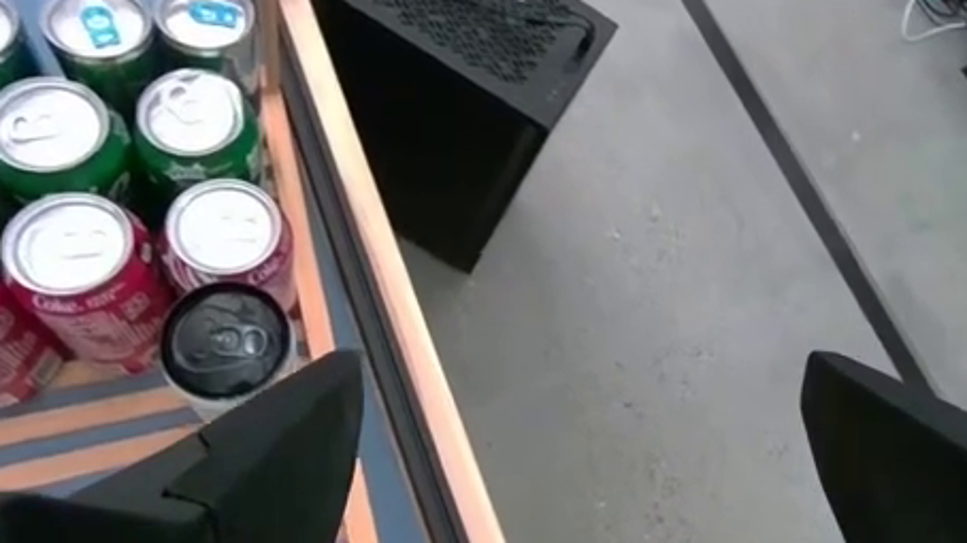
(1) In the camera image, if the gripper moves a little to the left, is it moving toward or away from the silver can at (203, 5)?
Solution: toward
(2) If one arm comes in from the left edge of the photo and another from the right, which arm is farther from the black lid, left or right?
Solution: right
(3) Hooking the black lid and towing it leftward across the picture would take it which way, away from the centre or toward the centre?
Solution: away from the centre
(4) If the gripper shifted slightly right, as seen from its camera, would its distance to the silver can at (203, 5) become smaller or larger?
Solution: larger
